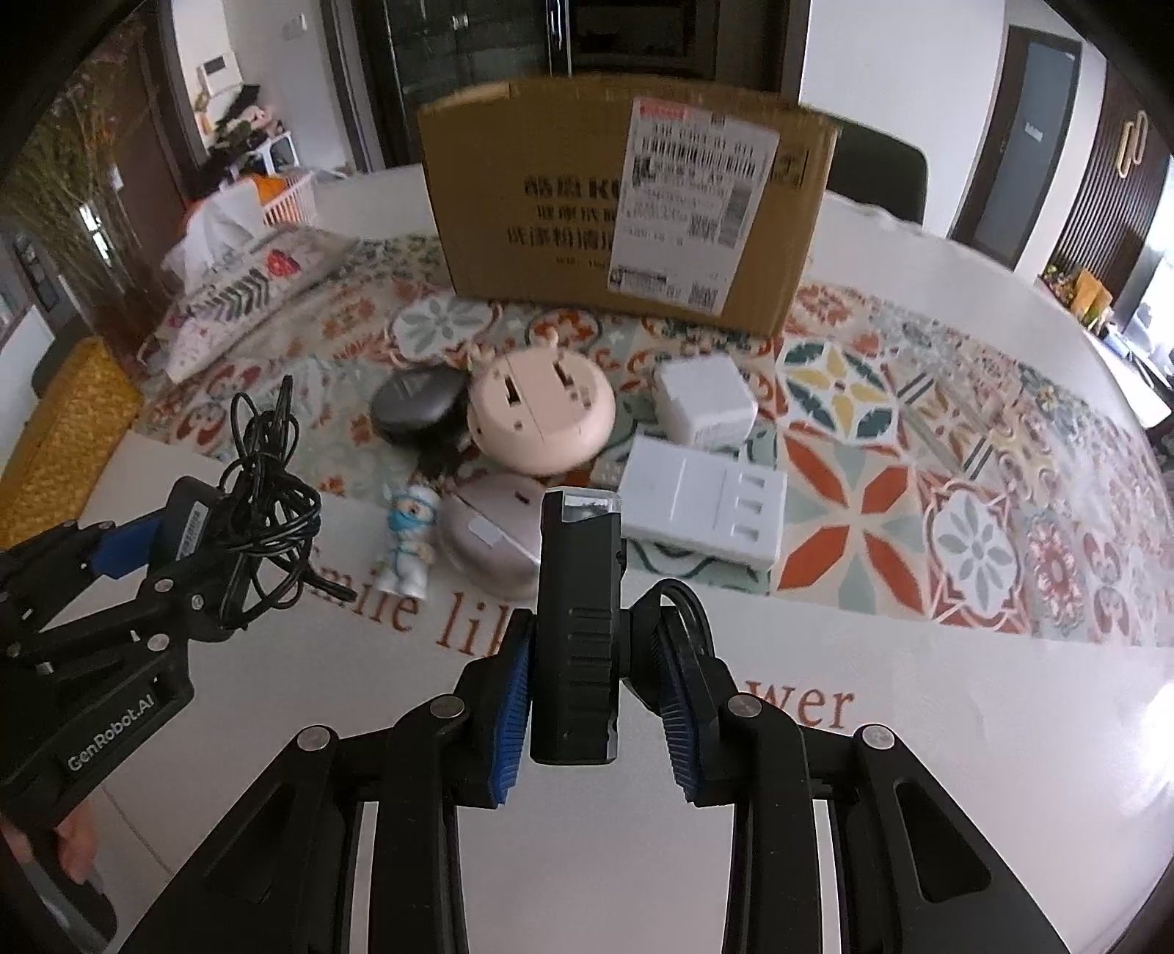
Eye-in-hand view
Sweeping your eyes across the image from right to left, which do you reach first, the white cube charger near x=706, y=409 or the small plastic figurine near x=409, y=555?
The white cube charger
Rotate the picture 270 degrees clockwise. Does the white cube charger near x=706, y=409 end up below or above the small plastic figurine near x=409, y=555?
Above
